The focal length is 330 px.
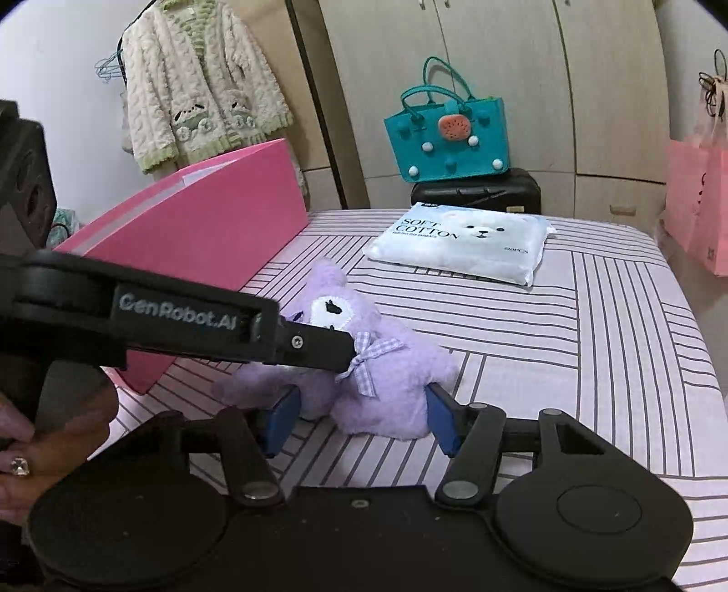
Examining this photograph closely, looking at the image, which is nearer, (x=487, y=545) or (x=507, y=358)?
(x=487, y=545)

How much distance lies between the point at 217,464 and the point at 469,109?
869 mm

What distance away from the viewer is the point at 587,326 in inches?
6.99

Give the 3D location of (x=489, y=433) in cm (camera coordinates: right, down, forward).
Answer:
(3.5, 3.1, 8.1)

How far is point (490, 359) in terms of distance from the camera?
0.178 metres

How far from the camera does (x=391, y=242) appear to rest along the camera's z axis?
0.275 m

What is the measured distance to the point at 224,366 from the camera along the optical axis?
0.728ft

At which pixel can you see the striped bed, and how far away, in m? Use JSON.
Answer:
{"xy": [592, 342], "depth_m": 0.166}

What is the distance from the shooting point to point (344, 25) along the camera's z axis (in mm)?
766

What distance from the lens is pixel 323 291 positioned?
188mm

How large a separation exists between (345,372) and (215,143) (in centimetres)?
103.8

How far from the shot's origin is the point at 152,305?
76 millimetres

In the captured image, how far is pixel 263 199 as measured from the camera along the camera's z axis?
32.1 cm

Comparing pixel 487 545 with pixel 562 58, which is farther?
pixel 562 58

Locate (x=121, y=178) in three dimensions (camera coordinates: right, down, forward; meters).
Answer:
(-1.090, -0.630, 1.185)

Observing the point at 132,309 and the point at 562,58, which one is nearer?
the point at 132,309

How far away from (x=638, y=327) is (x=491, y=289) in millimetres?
111

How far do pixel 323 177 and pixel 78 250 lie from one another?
1117 mm
